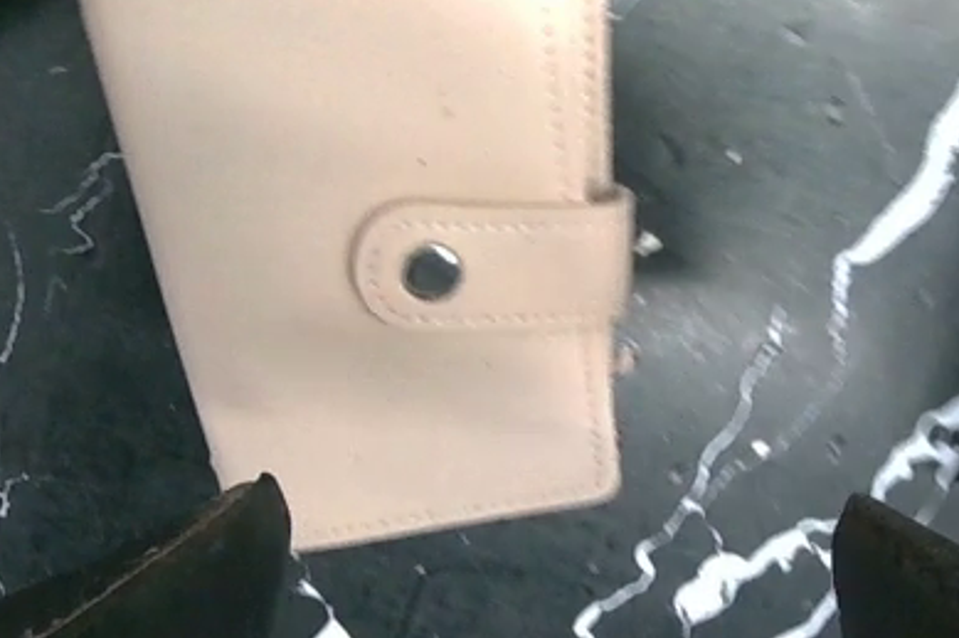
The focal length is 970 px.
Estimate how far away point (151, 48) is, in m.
0.14
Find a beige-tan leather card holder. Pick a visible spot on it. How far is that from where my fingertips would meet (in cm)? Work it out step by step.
Where the fingertips would meet: pixel (555, 511), depth: about 14.9 cm
Beige-tan leather card holder: pixel (356, 104), depth: about 14.4 cm
Ahead = object depth - fingertip depth = 14.4 - 14.9 = -0.5 cm
Right of the fingertips: about -3.0 cm
Down from the fingertips: about -6.1 cm
Straight-line distance = sqrt(ahead^2 + right^2 + down^2) = sqrt((-0.5)^2 + (-3.0)^2 + (-6.1)^2) = 6.8 cm
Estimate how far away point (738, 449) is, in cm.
20.6
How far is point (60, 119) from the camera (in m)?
0.16
